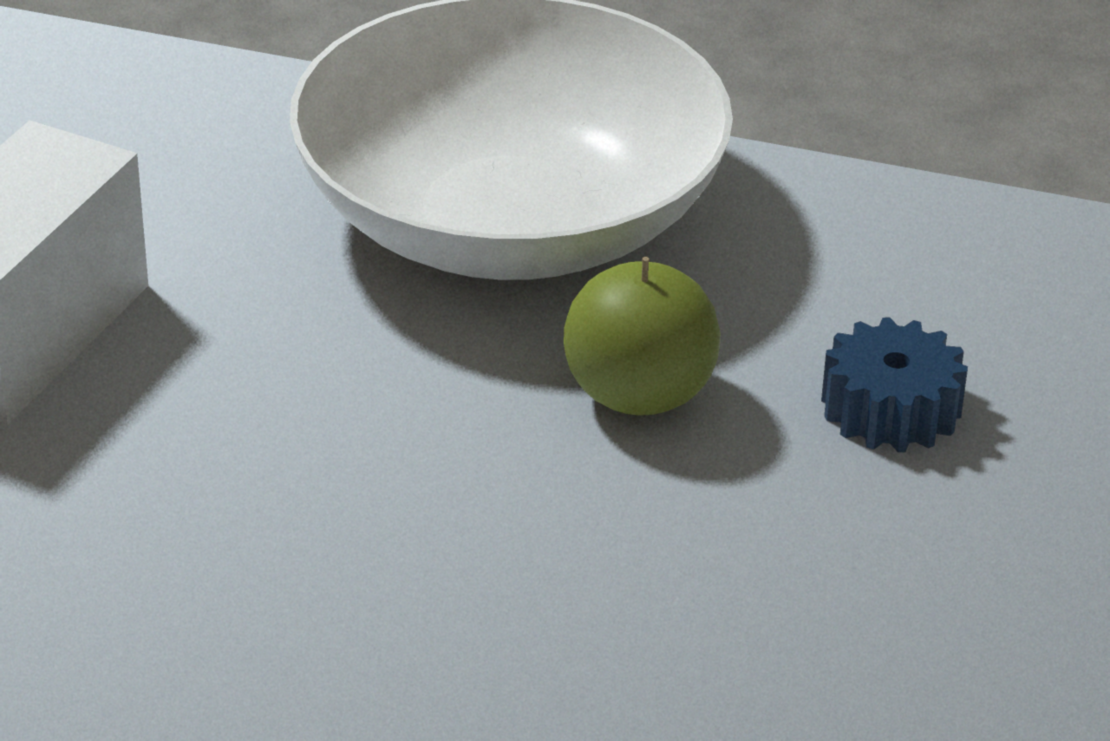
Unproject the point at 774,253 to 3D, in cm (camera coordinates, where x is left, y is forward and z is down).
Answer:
(-9.2, 121.2, -4.9)

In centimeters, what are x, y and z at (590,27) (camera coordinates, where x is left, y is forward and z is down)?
(-1.5, 126.7, -14.9)

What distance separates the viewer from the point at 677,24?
251.8cm

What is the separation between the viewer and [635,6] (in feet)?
8.334

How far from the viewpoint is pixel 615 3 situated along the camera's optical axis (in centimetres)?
254.4

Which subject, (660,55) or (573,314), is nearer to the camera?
(573,314)

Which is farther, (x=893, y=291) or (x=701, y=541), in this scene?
(x=893, y=291)

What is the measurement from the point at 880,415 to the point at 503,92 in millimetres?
263

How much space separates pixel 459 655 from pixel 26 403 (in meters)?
0.218

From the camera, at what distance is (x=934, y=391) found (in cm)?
110.4

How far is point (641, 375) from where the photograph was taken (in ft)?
3.586

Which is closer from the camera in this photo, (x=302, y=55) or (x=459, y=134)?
(x=459, y=134)

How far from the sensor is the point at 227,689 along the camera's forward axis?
100.5 centimetres

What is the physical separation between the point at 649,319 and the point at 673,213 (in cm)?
8.1

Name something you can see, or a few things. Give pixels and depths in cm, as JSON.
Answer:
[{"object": "bowl", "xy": [511, 134], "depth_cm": 126.7}]

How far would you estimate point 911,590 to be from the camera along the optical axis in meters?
1.051

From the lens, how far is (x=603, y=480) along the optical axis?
1.096 metres

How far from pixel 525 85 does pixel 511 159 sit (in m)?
0.039
